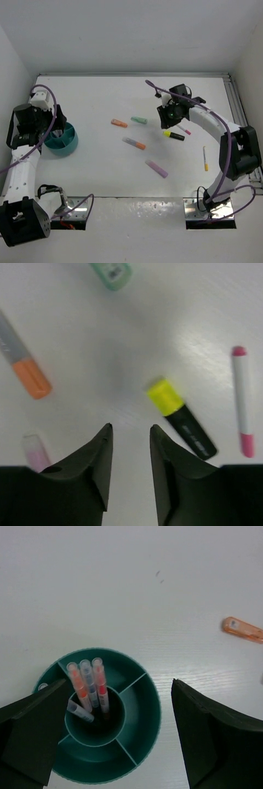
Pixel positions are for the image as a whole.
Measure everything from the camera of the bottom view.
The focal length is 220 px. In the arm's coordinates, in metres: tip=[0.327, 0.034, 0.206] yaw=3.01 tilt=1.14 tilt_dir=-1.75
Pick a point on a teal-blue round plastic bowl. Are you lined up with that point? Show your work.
Teal-blue round plastic bowl: pixel (143, 709)
Spot straight below the gripper: (114, 695)
Offset right in the image: about 0.039 m
Offset up in the image: about -0.014 m
Image right, in the arm's axes = (cos(yaw), sin(yaw)) = (cos(3.01), sin(3.01)) = (-0.991, 0.131)
Image up, in the arm's axes = (-sin(yaw), cos(yaw)) = (-0.131, -0.991)
Move = offset right * image right + offset up * image up = 0.039 * (-0.991, 0.131) + (-0.014) * (-0.131, -0.991) = (-0.037, 0.019) m
Target = tip + move = (0.327, 0.034) + (-0.037, 0.019) = (0.290, 0.053) m
Distance to move = sqrt((-0.037)^2 + 0.019^2) = 0.042 m
Lined up (within 0.02 m)? 0.042 >= 0.02, so no
